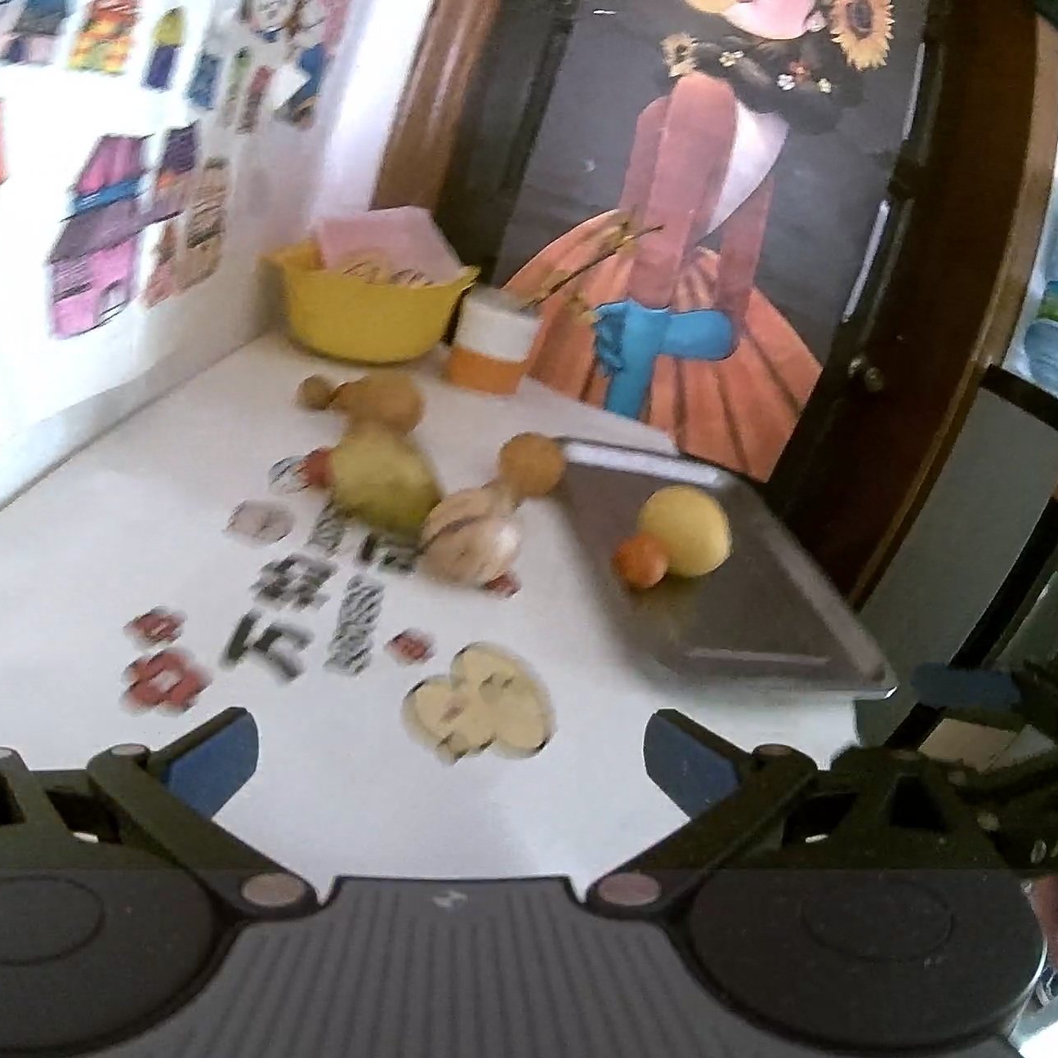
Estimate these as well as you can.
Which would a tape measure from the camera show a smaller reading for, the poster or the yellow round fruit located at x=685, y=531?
the yellow round fruit

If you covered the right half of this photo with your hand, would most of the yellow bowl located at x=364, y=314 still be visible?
yes

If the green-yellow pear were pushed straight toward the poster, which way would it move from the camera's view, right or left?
right

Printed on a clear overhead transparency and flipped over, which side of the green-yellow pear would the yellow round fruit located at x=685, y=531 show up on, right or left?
left

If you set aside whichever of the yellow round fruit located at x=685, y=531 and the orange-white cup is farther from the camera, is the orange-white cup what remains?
no

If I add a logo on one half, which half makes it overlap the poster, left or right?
right

